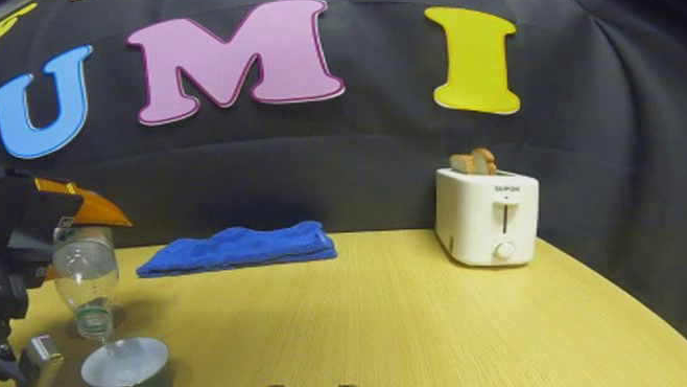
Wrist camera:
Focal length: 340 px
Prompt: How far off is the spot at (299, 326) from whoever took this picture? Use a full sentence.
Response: The spot at (299, 326) has a depth from the camera of 34 centimetres.

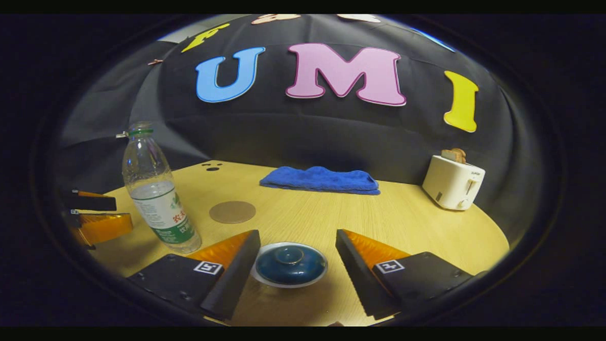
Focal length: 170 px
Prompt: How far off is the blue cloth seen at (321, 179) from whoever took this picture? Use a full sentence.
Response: The blue cloth seen at (321, 179) has a depth from the camera of 49 centimetres.

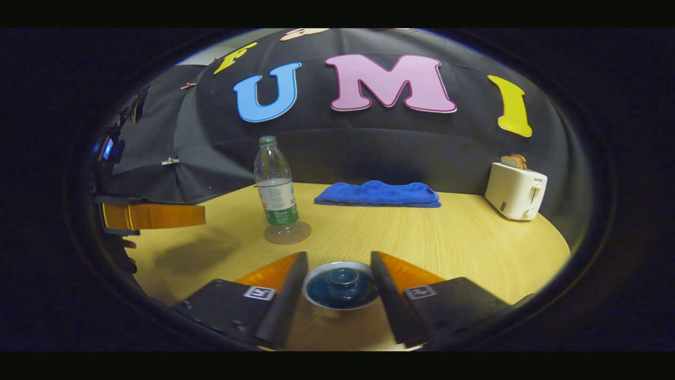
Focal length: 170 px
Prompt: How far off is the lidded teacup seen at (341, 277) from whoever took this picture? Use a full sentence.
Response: The lidded teacup seen at (341, 277) has a depth from the camera of 14 centimetres.

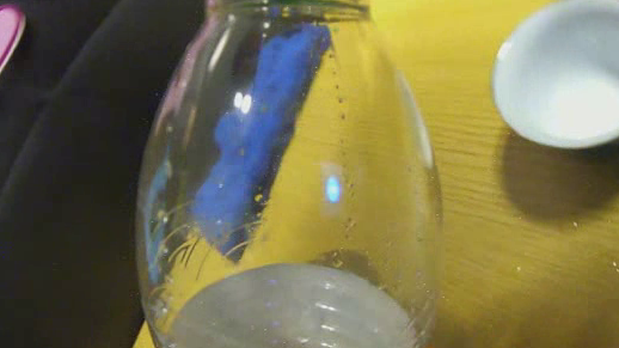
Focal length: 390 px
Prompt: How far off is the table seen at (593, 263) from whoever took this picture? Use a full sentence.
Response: The table seen at (593, 263) has a depth from the camera of 13 centimetres.

